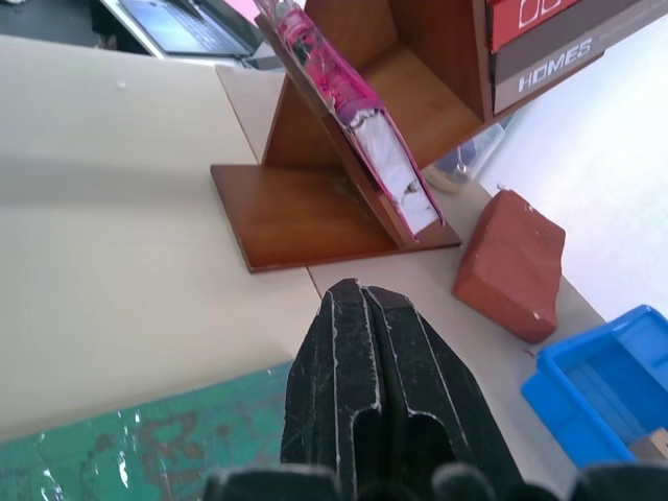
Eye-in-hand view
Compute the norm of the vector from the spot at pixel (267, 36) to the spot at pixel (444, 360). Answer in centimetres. Roughly 33.3 centimetres.
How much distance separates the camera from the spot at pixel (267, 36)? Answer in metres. That's 0.331 metres.
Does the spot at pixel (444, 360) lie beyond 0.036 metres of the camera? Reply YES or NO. YES.
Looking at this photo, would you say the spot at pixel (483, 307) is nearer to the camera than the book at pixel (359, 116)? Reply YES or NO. NO.
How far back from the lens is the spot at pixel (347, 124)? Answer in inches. 9.1 inches from the camera.
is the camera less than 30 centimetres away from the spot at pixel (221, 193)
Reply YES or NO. NO.
